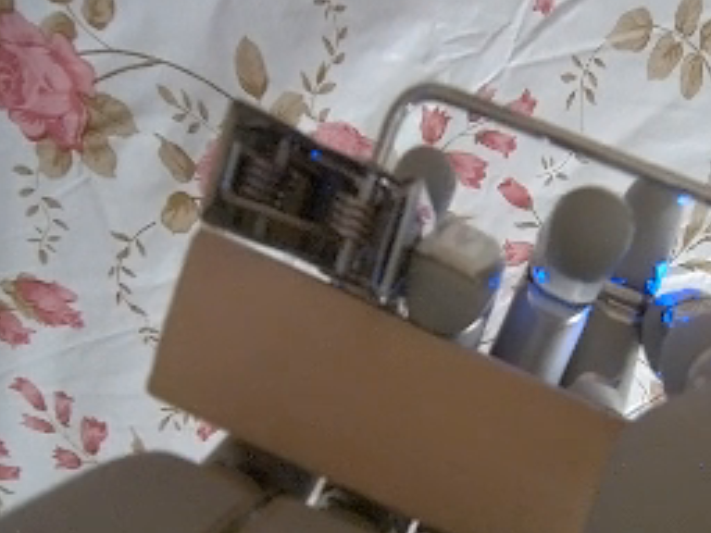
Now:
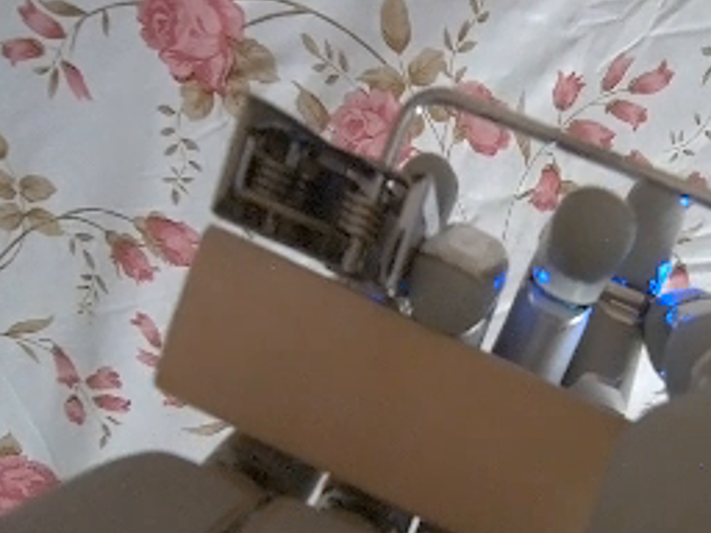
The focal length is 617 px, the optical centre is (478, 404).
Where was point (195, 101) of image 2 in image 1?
[53, 159]
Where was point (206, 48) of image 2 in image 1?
[58, 105]
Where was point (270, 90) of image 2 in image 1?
[131, 143]
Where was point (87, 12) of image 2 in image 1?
out of view
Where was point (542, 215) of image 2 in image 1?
hidden
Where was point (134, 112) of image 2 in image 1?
out of view
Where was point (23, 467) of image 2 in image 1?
out of view
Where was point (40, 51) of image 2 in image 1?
out of view
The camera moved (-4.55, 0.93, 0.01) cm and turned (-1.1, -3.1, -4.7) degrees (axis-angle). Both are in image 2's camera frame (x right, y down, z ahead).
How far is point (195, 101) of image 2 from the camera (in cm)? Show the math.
In image 1: (53, 159)
Lens distortion: small, but non-square pixels can throw off triangulation
Depth ≈ 35.5 cm
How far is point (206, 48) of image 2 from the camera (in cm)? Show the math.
In image 1: (58, 105)
Lens distortion: small, but non-square pixels can throw off triangulation
Depth ≈ 34.2 cm
